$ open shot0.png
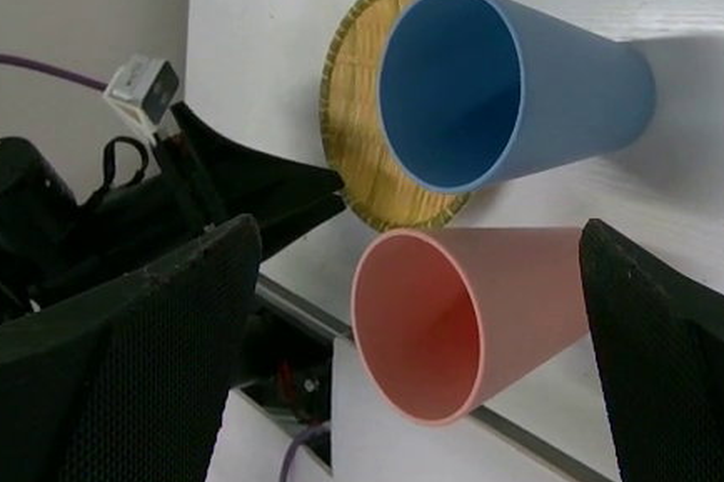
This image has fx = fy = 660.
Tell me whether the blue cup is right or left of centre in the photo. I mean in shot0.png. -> right
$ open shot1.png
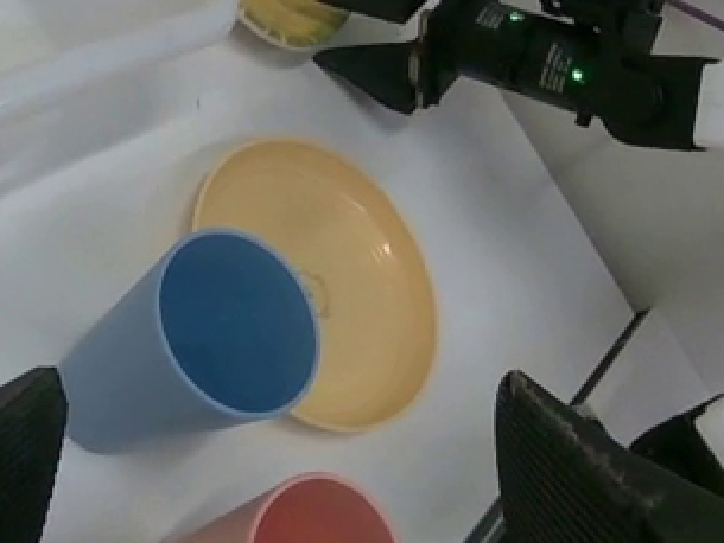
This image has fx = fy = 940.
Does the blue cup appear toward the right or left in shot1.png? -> left
